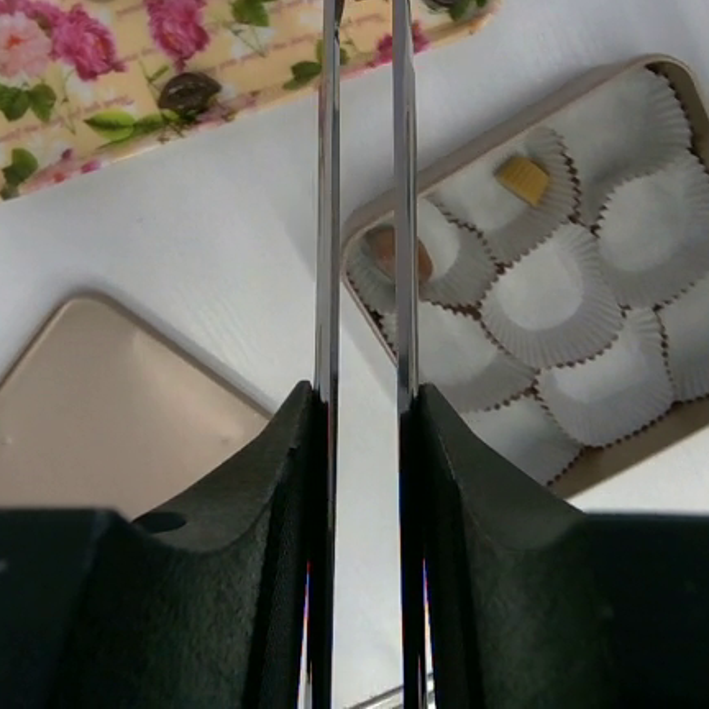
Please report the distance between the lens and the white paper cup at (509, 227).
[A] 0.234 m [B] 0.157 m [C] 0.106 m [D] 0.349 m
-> [D] 0.349 m
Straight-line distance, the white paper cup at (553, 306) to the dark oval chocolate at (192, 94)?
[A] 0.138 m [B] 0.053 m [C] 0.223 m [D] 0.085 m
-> [C] 0.223 m
